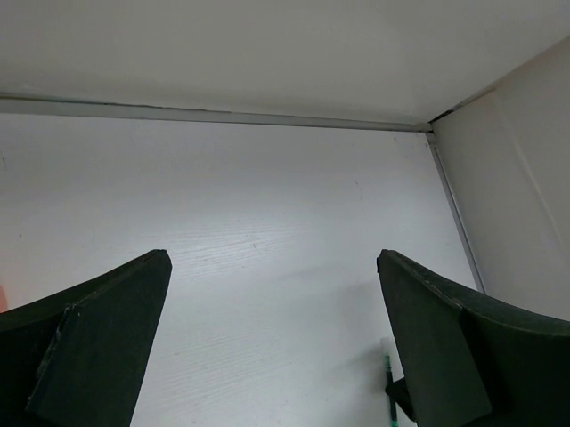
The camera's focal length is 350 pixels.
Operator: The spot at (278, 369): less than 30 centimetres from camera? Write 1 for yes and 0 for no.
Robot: 0
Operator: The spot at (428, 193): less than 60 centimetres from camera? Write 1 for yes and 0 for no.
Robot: 0
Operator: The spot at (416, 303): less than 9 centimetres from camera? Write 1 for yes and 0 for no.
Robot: 0
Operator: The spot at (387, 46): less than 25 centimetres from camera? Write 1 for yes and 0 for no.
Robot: 0
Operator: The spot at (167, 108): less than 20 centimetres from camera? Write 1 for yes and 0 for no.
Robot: 0
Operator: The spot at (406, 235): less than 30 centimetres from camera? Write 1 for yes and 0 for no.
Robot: 0
